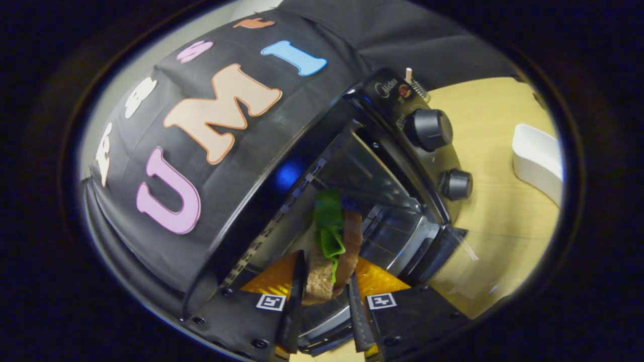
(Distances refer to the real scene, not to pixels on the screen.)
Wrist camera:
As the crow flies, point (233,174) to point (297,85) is 434 millimeters.
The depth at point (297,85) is 493 millimeters.
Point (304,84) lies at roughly 500 millimeters from the camera.
